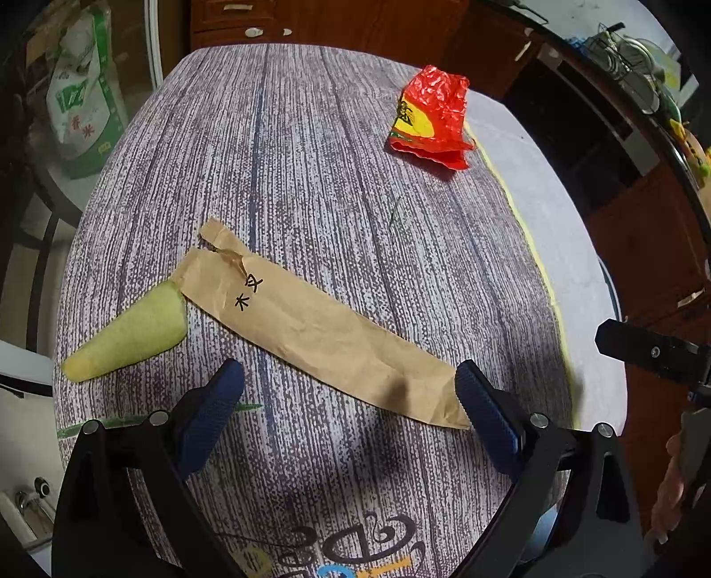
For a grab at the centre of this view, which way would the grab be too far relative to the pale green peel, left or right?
right

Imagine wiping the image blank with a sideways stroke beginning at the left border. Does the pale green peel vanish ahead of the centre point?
yes

